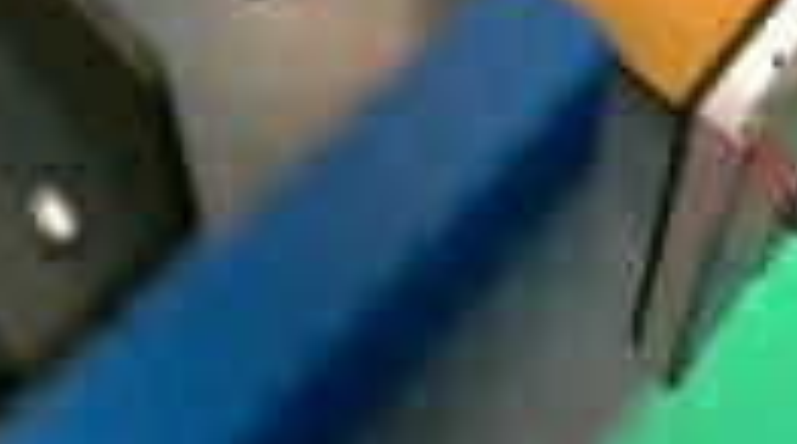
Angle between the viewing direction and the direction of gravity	41 degrees
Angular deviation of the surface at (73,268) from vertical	88 degrees
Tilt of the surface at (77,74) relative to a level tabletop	85 degrees
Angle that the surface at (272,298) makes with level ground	0 degrees
